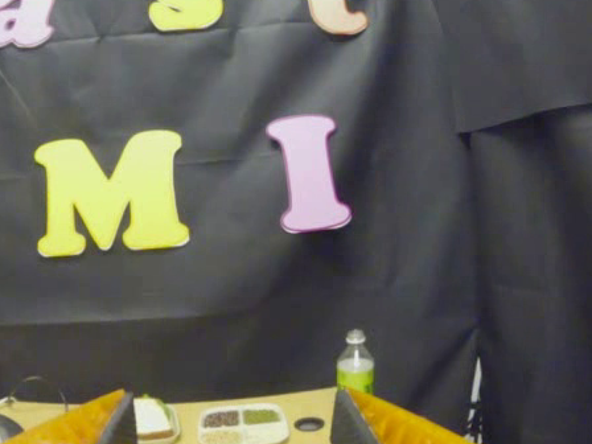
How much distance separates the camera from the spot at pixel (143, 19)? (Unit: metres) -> 0.980
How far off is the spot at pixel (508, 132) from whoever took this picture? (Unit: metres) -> 0.910
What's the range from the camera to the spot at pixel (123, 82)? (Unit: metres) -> 0.959
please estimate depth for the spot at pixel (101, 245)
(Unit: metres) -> 0.910
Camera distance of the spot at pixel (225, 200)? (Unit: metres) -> 0.985
